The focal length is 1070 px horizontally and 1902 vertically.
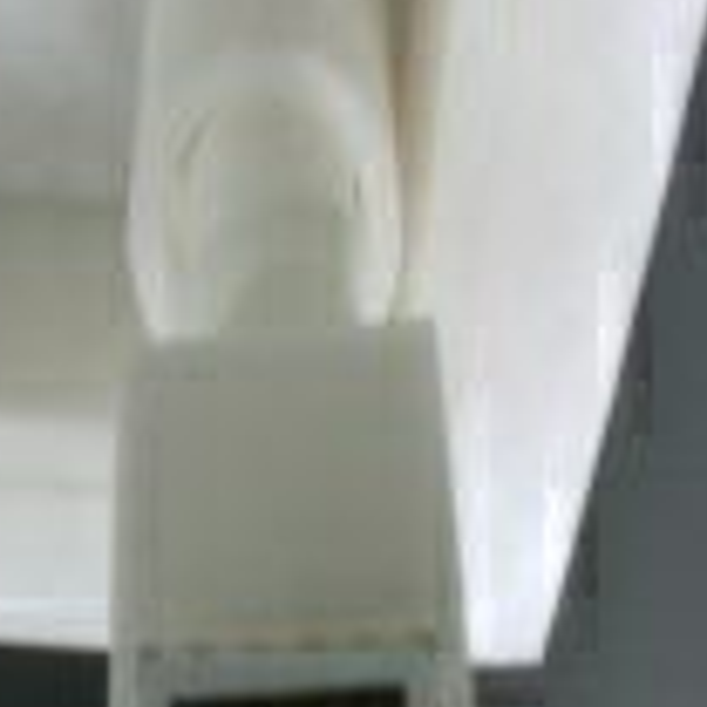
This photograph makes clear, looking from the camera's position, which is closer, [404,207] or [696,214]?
[404,207]

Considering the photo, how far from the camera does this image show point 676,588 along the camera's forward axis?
0.687 feet

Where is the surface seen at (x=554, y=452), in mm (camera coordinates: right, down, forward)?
(27, 8, 149)

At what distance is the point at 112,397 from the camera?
147 mm

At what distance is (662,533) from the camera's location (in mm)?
203

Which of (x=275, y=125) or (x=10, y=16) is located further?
(x=10, y=16)

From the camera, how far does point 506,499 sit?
0.153 metres

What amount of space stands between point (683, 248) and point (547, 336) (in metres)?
0.044

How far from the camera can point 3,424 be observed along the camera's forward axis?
14.3 cm

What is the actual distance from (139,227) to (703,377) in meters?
0.103

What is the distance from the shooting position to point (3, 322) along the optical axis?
0.489 feet

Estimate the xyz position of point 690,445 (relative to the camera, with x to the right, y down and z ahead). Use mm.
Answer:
(58, 9, 194)

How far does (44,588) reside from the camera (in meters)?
0.154

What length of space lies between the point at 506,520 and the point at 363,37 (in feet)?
0.149

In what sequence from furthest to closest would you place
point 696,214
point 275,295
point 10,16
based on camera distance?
point 696,214
point 10,16
point 275,295

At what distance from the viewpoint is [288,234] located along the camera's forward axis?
95 millimetres

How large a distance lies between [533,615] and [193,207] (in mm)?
72
